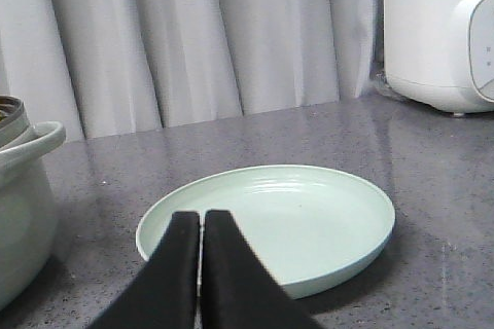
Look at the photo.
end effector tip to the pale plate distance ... 31 cm
